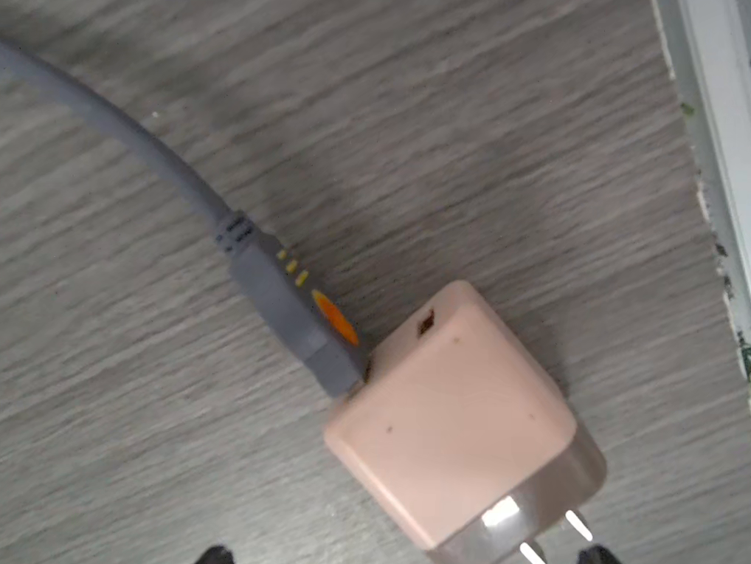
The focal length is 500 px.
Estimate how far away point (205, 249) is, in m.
0.114
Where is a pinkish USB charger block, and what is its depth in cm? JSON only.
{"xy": [457, 435], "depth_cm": 9.8}
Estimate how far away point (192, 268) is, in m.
0.115
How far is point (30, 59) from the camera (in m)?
0.099
